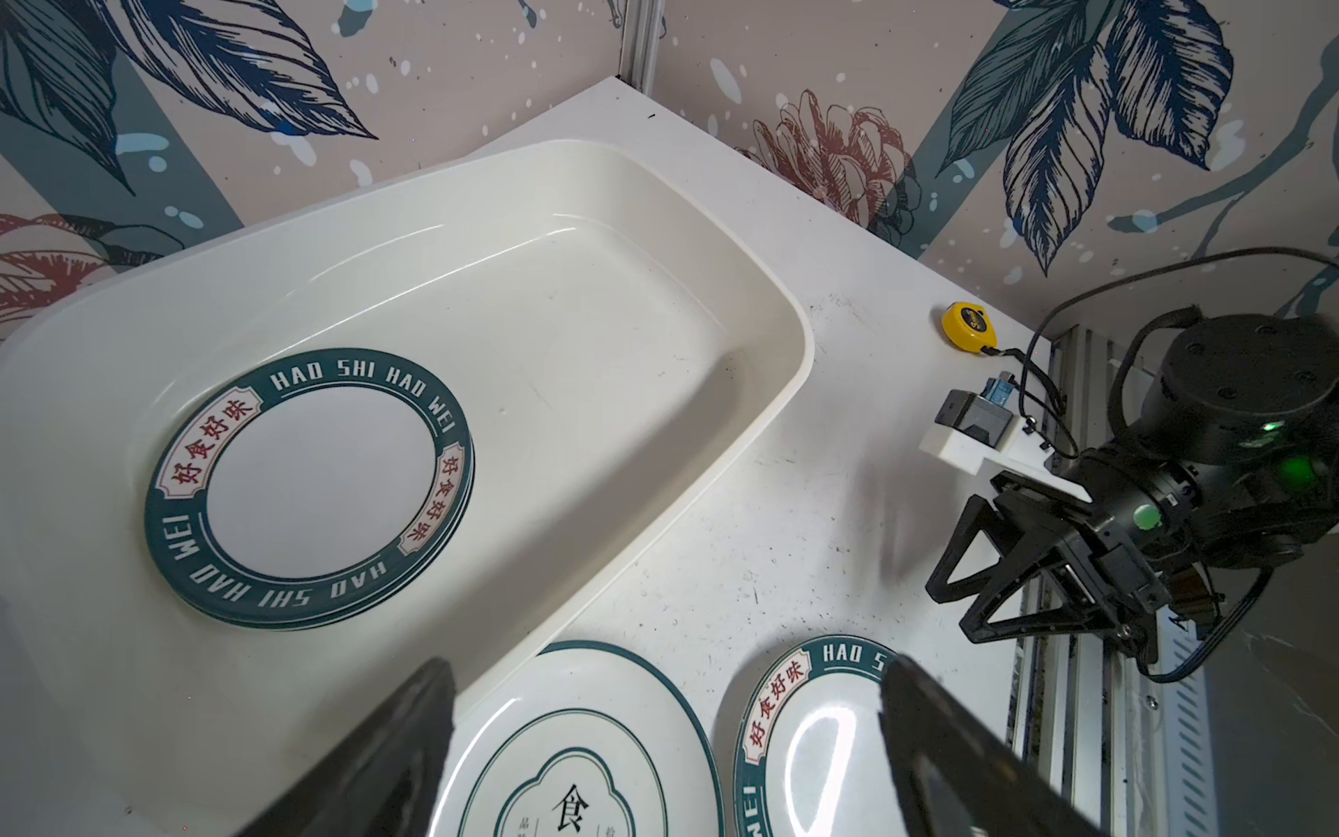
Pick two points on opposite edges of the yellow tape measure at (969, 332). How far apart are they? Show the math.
Real size ≈ 5.9 cm
Edge pixels: (958, 303), (977, 352)
Apparent size = √((977 - 958)² + (352 - 303)²) = 53 px
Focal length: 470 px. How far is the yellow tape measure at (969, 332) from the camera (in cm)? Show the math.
Depth = focal length × real size / apparent size = 470 × 5.9 / 53 = 52.3 cm
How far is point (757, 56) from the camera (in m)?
0.64
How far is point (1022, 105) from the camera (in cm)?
52.2
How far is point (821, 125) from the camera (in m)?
0.65
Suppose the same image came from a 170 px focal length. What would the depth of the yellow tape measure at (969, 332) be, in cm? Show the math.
Depth = focal length × real size / apparent size = 170 × 5.9 / 53 = 18.9 cm
